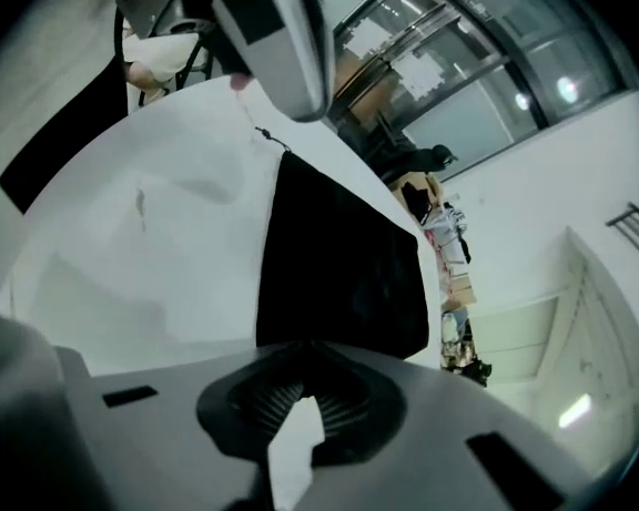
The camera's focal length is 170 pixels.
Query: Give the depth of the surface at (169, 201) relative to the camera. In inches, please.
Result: roughly 4.0 in
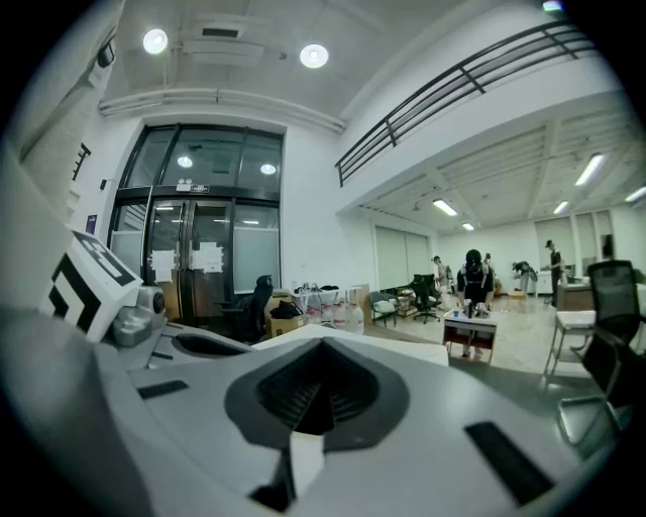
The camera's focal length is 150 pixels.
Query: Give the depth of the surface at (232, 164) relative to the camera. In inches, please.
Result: roughly 100.0 in
